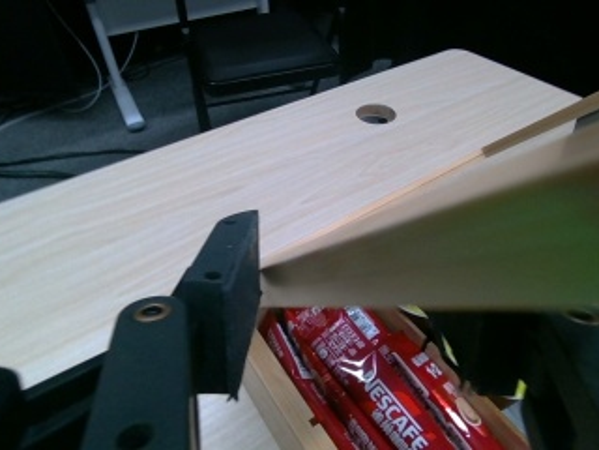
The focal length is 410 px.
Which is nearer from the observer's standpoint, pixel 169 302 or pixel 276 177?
pixel 169 302

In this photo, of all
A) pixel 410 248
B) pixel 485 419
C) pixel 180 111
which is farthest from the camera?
pixel 180 111

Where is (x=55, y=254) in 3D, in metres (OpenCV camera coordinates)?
(-0.210, 0.025, 0.352)

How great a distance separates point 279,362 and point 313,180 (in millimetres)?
234

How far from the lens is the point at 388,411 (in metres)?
0.17

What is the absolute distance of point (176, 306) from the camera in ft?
0.24

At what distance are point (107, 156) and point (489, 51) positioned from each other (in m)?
1.40

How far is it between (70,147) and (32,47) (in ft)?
1.20

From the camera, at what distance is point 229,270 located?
0.270 ft

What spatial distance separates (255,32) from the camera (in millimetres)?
1277

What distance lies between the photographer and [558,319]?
0.07 meters

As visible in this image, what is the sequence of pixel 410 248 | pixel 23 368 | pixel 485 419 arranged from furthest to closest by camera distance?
pixel 23 368
pixel 485 419
pixel 410 248

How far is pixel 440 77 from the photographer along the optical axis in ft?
1.89

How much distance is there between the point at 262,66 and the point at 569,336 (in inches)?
45.26

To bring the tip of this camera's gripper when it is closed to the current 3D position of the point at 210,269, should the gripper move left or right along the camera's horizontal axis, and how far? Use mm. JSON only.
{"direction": "left", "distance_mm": 30}

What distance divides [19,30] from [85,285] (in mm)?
1556

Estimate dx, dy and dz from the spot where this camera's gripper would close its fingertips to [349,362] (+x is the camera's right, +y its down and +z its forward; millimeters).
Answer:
(11, 58, 80)

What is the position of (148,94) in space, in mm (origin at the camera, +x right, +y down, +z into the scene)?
(-699, -604, 1897)

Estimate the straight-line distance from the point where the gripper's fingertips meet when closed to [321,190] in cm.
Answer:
29.4

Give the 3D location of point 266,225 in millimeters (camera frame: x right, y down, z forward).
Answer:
(-30, 1, 371)

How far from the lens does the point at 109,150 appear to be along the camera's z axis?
157.6cm

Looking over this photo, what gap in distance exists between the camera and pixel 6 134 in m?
1.68

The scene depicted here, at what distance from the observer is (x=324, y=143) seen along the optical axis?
46.4cm

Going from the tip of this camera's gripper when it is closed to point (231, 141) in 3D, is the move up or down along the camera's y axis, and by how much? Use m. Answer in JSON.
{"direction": "up", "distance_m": 0.103}

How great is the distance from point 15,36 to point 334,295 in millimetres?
1829

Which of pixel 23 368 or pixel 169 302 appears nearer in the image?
pixel 169 302

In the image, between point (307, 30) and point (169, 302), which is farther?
point (307, 30)
